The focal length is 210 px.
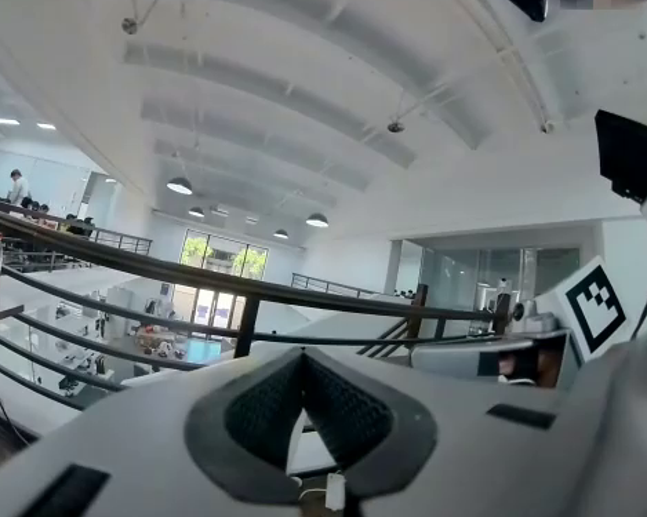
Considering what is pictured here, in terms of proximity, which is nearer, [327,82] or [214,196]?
[327,82]

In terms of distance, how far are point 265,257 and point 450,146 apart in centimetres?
591.8

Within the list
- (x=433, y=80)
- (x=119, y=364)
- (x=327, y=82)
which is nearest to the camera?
(x=433, y=80)

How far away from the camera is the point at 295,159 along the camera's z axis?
4.41m

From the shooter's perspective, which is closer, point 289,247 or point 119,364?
point 119,364

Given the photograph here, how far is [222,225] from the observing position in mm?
6313

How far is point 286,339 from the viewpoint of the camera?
0.91 metres

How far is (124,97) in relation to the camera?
6.928 feet

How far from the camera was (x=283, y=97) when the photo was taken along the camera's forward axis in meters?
2.76

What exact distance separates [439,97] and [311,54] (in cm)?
179.4

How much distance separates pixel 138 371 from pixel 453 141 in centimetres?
788.5

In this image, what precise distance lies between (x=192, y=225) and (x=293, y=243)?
3.48 metres

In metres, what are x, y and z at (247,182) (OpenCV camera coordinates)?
(-2.196, -2.227, 5.579)

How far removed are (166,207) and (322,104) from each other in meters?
5.73

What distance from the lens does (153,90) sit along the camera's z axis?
7.988 feet

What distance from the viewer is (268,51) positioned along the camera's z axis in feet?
6.49

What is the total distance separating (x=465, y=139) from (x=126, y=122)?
241.48 inches

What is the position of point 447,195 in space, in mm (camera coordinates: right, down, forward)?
(2146, -1050, 3259)

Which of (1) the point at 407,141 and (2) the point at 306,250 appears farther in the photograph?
(2) the point at 306,250

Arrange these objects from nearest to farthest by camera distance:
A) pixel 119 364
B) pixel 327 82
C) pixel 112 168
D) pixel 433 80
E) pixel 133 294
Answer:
pixel 433 80 → pixel 327 82 → pixel 112 168 → pixel 119 364 → pixel 133 294

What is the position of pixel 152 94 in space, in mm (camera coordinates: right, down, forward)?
(-3241, -3191, 2520)

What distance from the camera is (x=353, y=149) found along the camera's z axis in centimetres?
399.3

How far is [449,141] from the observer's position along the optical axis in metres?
3.09
